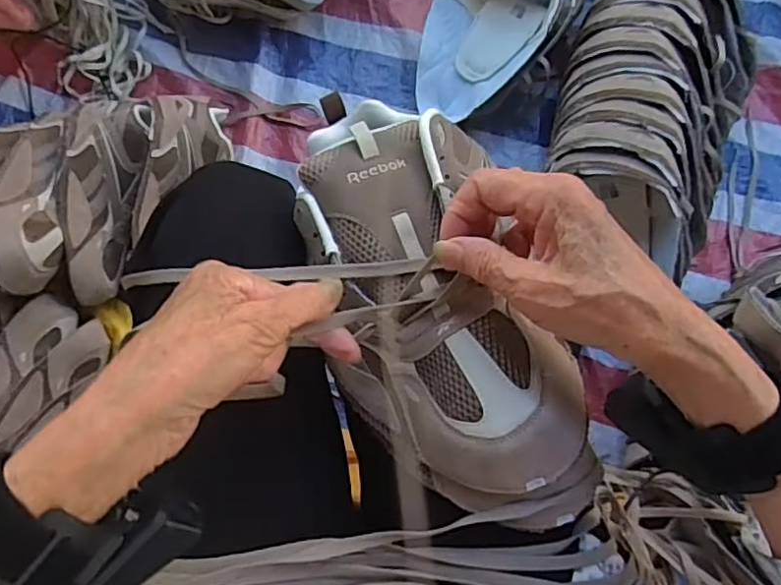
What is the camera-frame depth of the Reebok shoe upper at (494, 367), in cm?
36.1
